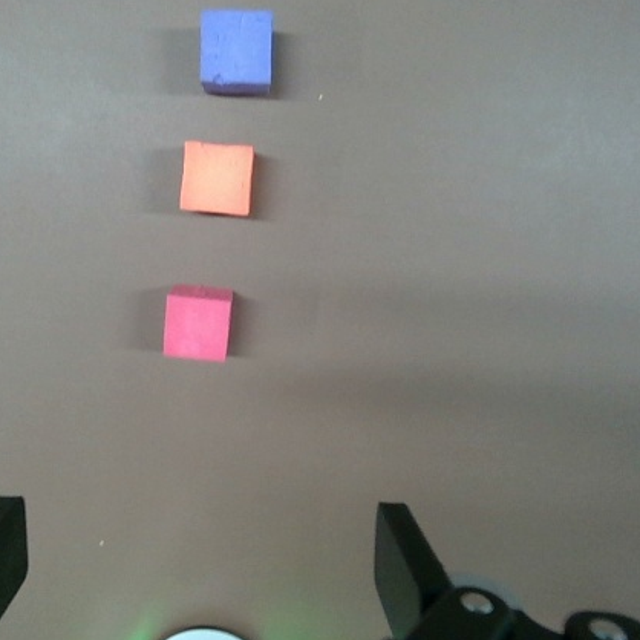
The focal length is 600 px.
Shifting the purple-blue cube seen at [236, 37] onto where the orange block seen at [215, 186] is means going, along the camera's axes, 1.9 cm to the left, 12.2 cm down and 2.6 cm forward.
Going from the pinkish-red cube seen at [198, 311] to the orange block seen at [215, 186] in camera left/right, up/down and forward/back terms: 1.7 cm to the right, 11.2 cm up and 2.3 cm back.
